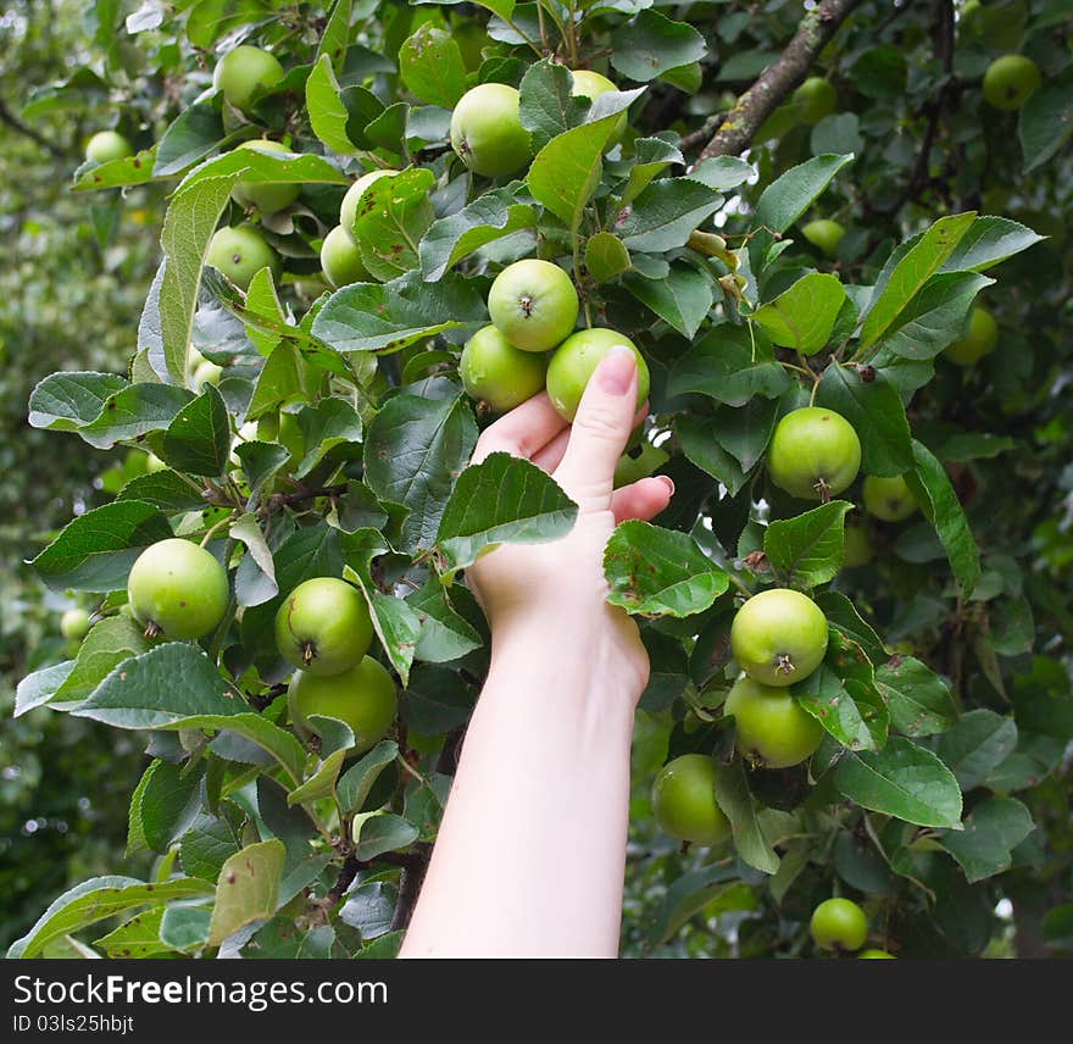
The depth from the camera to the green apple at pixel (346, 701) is 841 mm.
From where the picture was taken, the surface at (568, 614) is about 821 mm away.
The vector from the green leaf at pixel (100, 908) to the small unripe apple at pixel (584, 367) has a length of 354 mm.
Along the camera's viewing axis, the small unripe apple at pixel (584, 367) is 847 mm out.
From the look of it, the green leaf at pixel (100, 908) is 839 mm from the camera.
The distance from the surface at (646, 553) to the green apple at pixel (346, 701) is 163 mm.
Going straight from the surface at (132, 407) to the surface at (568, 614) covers 243 mm.
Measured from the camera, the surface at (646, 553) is 824 mm away.
